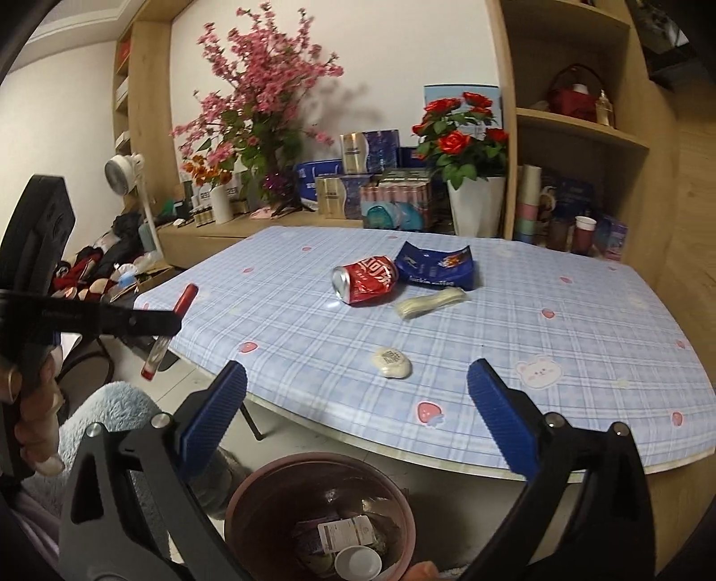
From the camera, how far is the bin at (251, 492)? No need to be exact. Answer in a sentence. The bin at (251, 492) lies at roughly 12 inches from the camera.
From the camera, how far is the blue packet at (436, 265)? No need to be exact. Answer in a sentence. The blue packet at (436, 265) lies at roughly 20 inches from the camera.
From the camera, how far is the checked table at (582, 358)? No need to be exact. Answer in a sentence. The checked table at (582, 358) lies at roughly 11 inches from the camera.
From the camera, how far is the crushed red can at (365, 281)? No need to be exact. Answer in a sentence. The crushed red can at (365, 281) lies at roughly 18 inches from the camera.
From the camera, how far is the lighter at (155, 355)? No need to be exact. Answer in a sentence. The lighter at (155, 355) lies at roughly 6 inches from the camera.
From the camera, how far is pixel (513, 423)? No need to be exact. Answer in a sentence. Pixel (513, 423) lies at roughly 3 inches from the camera.
